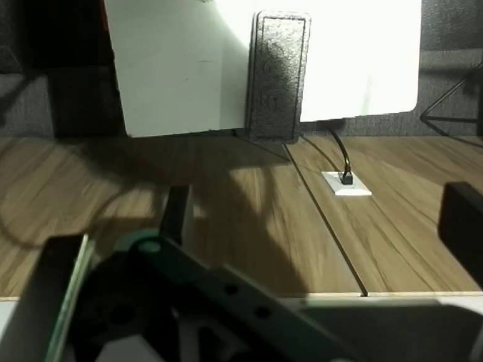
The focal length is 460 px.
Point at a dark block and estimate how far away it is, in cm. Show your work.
Pixel: (278, 78)
Opposite edges: (271, 140), (282, 13)
Span in pixels = √((282 - 271)² + (140 - 13)²) = 127 px
Physical span ≈ 12.3 cm
Distance = focal length · physical span / span in pixels = 460 · 12.3 / 127 = 44.6 cm
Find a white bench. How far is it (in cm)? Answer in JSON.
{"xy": [168, 66], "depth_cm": 45.2}
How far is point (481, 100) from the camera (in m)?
1.516
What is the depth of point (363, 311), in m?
0.094
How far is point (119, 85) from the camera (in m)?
0.458
